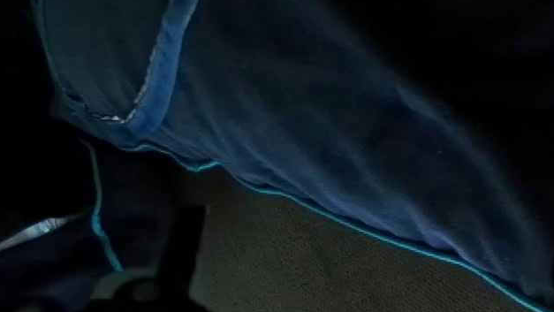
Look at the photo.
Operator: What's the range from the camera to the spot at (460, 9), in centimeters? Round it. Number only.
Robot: 23
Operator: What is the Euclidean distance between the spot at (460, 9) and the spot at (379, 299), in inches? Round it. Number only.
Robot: 12
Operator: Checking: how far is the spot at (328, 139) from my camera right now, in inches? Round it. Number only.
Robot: 10
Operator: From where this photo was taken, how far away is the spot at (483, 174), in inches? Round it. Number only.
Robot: 9
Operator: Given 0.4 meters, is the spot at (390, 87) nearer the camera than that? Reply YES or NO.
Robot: YES
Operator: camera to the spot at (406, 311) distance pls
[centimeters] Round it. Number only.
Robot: 47
